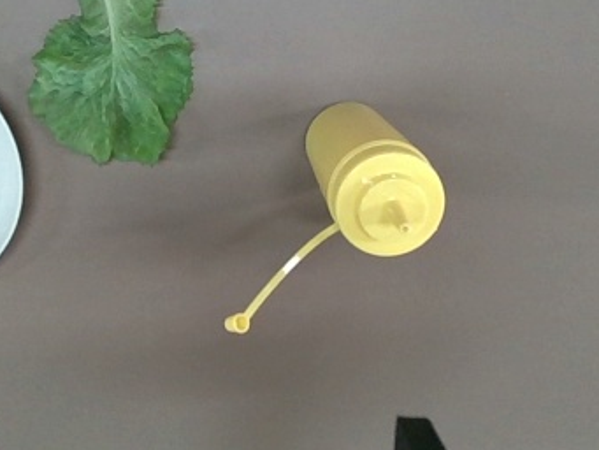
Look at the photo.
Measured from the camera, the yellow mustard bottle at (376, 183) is 0.373 metres away.
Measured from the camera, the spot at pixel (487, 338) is 0.605 metres away.
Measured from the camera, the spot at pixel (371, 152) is 0.383 metres away.
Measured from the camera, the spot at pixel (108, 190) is 0.535 metres away.
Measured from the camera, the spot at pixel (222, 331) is 0.582 metres away.
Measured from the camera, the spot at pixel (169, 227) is 0.549 metres away.
